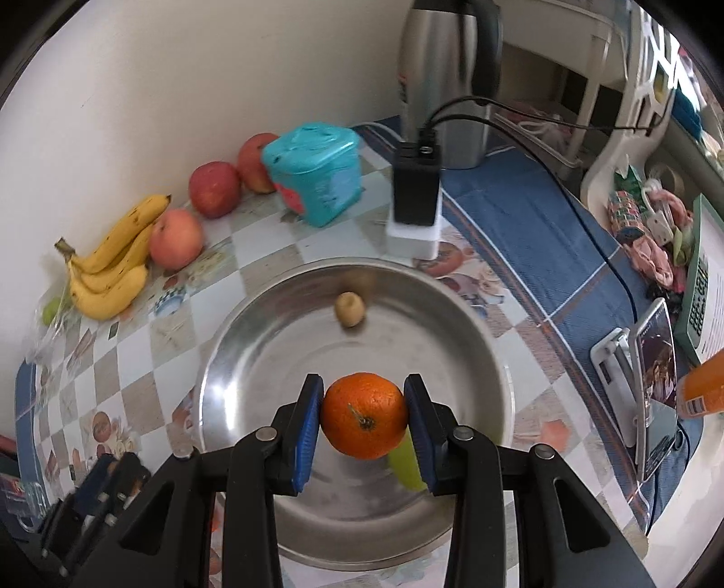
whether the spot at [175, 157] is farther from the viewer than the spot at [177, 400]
yes
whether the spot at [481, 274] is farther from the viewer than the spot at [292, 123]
no
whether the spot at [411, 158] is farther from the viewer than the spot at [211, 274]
no
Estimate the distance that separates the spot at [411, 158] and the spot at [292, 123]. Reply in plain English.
The distance of the spot at [411, 158] from the spot at [292, 123] is about 10.5 inches.
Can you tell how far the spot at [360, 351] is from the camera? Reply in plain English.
The distance between the lens and the spot at [360, 351] is 8.8 inches.
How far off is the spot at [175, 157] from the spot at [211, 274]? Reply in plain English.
A straight line from the spot at [211, 274] to the spot at [175, 157] would be 8.1 inches long.
